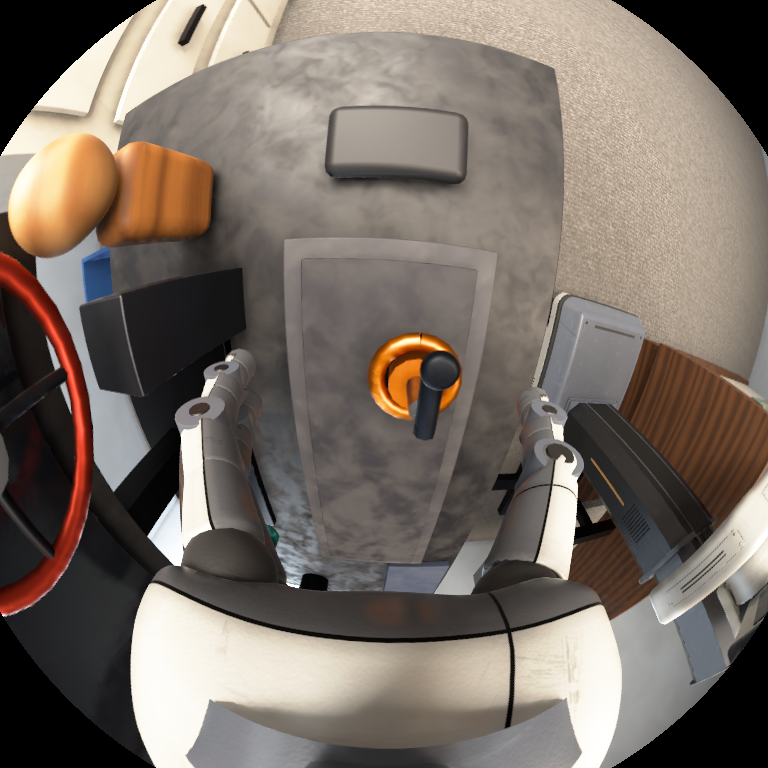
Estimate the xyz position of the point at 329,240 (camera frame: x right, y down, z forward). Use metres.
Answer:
(-0.049, -0.128, 0.214)

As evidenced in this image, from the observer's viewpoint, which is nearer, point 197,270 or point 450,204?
point 450,204

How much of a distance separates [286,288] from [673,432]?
1.360 meters

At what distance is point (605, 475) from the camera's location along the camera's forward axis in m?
0.591

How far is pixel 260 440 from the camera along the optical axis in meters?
0.342

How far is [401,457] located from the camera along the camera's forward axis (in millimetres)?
313

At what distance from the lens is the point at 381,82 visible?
0.146m

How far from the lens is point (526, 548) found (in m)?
0.046

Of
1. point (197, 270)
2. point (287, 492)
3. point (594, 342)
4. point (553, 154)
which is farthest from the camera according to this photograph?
point (594, 342)

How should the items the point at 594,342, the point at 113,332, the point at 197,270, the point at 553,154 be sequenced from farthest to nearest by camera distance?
the point at 594,342 → the point at 197,270 → the point at 553,154 → the point at 113,332

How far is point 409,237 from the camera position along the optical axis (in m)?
0.227

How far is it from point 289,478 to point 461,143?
462 millimetres

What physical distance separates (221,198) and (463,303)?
279 mm

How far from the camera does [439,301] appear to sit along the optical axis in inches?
9.09

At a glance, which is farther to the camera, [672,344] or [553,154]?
[672,344]

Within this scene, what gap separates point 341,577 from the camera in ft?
1.763

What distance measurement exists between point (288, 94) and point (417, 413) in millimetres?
342

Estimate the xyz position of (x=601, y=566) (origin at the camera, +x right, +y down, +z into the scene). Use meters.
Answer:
(1.128, 0.947, 0.836)

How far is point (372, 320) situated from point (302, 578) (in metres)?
0.643

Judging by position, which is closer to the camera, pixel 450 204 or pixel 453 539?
pixel 450 204

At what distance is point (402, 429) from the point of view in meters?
0.294

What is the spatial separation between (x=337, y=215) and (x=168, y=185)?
0.539 feet

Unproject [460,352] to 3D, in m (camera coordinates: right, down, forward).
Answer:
(0.074, -0.030, 0.252)
